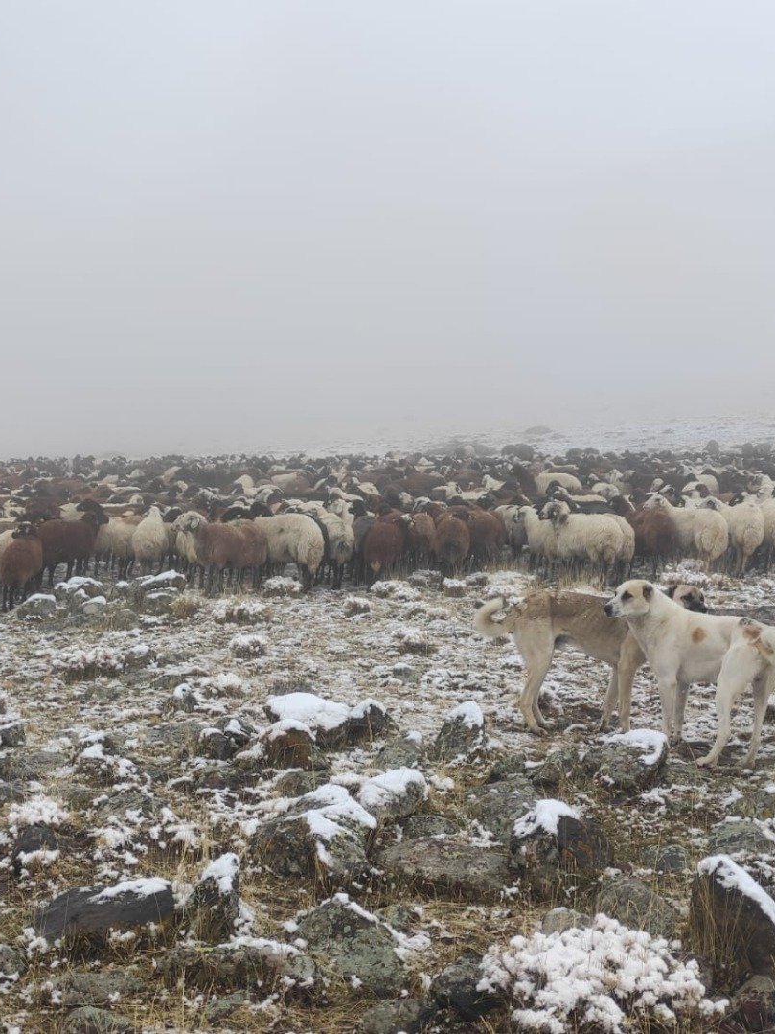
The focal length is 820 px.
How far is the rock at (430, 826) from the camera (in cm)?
567.2
